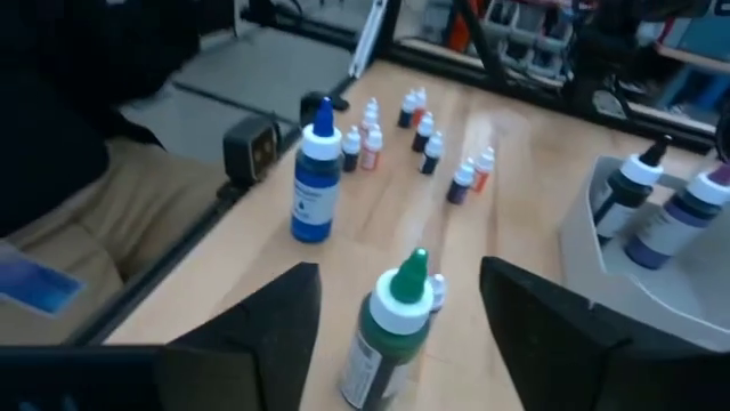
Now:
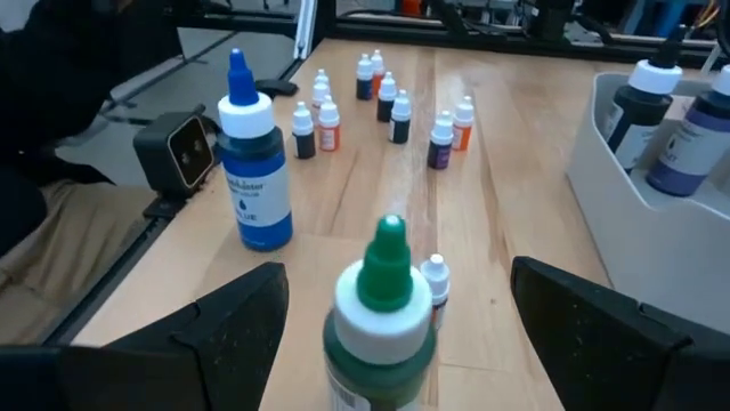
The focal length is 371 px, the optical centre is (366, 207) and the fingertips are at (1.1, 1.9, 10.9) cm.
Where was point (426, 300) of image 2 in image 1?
[429, 303]
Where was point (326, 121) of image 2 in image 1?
[371, 145]
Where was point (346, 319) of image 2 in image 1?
[379, 299]
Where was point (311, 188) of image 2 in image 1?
[350, 199]
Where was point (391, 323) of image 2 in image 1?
[406, 310]
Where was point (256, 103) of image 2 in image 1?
[331, 136]
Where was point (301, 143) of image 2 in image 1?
[347, 159]
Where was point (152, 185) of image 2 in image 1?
[227, 171]
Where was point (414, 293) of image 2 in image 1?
[423, 297]
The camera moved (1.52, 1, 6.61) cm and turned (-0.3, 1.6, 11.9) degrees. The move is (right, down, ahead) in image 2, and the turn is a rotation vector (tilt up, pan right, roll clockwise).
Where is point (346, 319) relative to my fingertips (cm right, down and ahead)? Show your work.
Same point in image 1: (379, 299)
Lens distortion: small
Corrected for the turn = (379, 299) rotated by (0.3, -1.6, -11.9) degrees = (387, 293)
Disparity in x = 387 - 346 = 41 px
Pixels from centre = 387 - 366 = 21 px
Depth = (focal length * move right - pixels from centre * move ahead) / disparity = (371 * 1.52 - 21 * 6.61) / 41 = (563.92 - 138.81) / 41 = 425.11 / 41 = 10.4 cm
Right of the camera = (x - centre x) * depth / focal length = (346 - 366) * 10.4 / 371 = -0.6 cm
Down from the camera = (y - centre y) * depth / focal length = (319 - 207) * 10.4 / 371 = 3.1 cm
From the fingertips = (right, down, depth) - fingertips = (-0.6, 3.1, 10.4) - (1.1, 1.9, 10.9) = (-1.7, 1.2, -0.5) cm
Would closing now pinch that exact spot? maybe
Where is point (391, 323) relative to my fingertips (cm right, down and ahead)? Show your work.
Same point in image 1: (406, 310)
Lens distortion: small
Corrected for the turn = (406, 310) rotated by (0.3, -1.6, -11.9) degrees = (416, 298)
Disparity in x = 416 - 391 = 25 px
Pixels from centre = 416 - 366 = 50 px
Depth = (focal length * move right - pixels from centre * move ahead) / disparity = (371 * 1.52 - 50 * 6.61) / 25 = (563.92 - 330.5) / 25 = 233.42 / 25 = 9.3 cm
Right of the camera = (x - centre x) * depth / focal length = (391 - 366) * 9.3 / 371 = 0.6 cm
Down from the camera = (y - centre y) * depth / focal length = (323 - 207) * 9.3 / 371 = 2.9 cm
From the fingertips = (right, down, depth) - fingertips = (0.6, 2.9, 9.3) - (1.1, 1.9, 10.9) = (-0.5, 1.0, -1.6) cm
Would closing now pinch that exact spot? yes
